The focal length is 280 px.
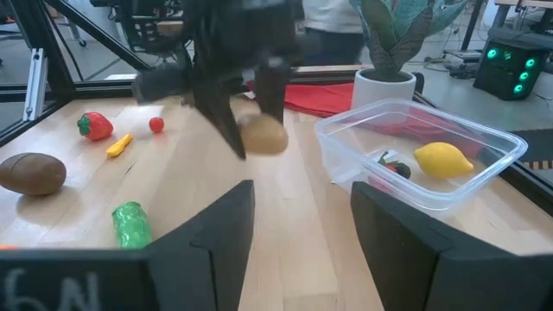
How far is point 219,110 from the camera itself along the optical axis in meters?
0.245

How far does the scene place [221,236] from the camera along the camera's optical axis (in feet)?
0.219

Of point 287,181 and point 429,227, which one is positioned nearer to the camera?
point 429,227

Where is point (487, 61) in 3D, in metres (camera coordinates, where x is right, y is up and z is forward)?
(2.176, 0.926, 2.833)

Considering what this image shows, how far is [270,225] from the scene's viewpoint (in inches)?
11.56

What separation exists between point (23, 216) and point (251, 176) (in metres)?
0.258

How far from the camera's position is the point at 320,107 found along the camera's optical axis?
53.3 cm

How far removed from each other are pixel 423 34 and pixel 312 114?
0.215m

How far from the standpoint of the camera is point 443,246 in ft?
0.199

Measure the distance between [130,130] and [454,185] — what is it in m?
0.502

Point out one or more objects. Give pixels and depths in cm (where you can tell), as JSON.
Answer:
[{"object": "clear tupperware", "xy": [423, 164]}, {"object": "yellow lemon", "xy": [442, 160], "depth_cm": 32.9}]

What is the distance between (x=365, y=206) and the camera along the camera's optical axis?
0.305 feet

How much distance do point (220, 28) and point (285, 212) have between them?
19.5cm

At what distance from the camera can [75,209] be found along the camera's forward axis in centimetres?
31.6

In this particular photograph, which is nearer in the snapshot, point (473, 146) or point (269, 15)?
point (269, 15)

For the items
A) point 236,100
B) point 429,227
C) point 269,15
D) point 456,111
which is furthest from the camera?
point 456,111

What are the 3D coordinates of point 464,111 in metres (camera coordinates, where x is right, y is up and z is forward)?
(1.689, 0.368, 2.476)

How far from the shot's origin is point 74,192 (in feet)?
1.126
